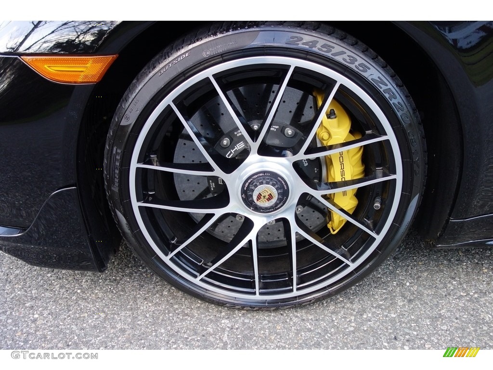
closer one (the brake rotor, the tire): tire
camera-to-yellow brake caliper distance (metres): 1.3
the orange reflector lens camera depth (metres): 1.2
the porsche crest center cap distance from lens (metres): 1.3
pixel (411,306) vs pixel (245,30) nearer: pixel (245,30)
